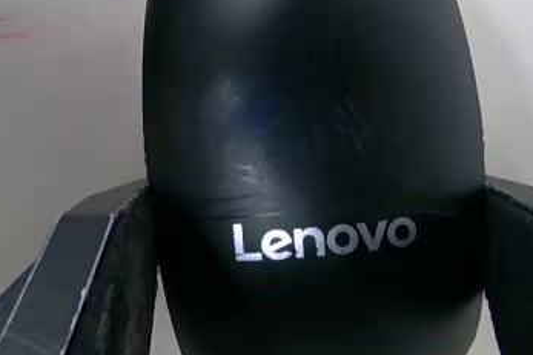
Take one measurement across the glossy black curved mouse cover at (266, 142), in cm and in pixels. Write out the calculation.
Real size ≈ 5.3 cm
Endpoints: (147, 148), (481, 132)
Size in the image = √((481 - 147)² + (148 - 132)²) = 334 px
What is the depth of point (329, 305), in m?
0.08
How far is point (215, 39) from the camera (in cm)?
9.2
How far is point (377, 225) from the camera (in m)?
0.08
